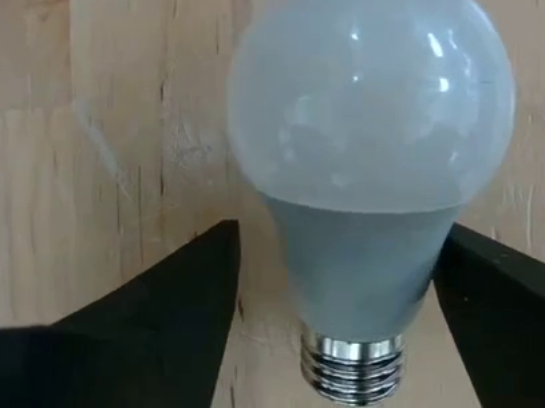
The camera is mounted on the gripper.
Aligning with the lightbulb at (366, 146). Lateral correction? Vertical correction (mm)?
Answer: Right 2 mm, then up 28 mm
